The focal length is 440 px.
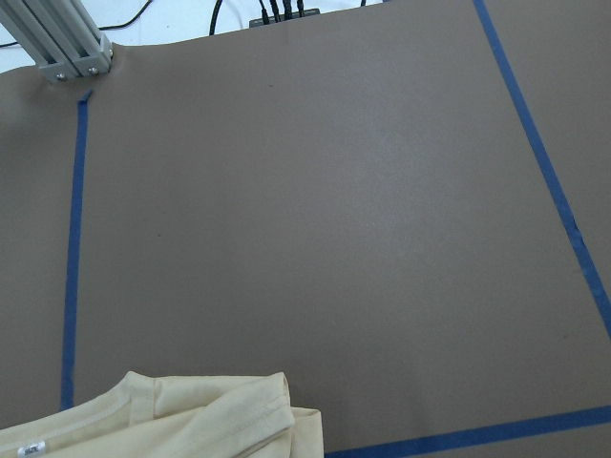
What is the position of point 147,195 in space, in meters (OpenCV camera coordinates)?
(-0.139, -0.028, 0.387)

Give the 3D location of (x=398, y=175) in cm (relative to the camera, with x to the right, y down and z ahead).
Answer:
(7.7, -4.4, 37.0)

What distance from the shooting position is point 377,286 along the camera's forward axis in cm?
33.5

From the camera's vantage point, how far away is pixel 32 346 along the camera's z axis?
1.123ft

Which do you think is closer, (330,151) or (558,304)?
(558,304)

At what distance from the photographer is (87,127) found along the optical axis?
0.42m

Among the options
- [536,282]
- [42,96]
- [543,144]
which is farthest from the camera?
[42,96]

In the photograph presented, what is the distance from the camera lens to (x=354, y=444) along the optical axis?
0.29 m

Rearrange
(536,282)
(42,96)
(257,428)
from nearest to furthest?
(257,428) < (536,282) < (42,96)

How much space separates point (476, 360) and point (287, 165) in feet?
0.70

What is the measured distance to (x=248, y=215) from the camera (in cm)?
36.9

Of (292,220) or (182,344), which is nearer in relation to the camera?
(182,344)

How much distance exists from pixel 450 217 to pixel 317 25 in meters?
0.24

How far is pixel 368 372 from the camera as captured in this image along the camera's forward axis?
312 mm

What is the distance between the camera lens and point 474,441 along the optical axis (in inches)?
11.35

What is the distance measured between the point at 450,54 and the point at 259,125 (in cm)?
19.2

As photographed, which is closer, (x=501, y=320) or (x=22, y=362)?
(x=501, y=320)

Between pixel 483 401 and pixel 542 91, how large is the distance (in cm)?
27.0

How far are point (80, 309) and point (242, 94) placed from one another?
0.24 metres

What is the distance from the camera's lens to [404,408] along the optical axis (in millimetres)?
300

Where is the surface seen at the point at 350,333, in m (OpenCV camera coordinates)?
(0.032, 0.078, 0.323)

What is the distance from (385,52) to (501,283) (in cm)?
24.2

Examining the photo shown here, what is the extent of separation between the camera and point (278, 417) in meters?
0.30
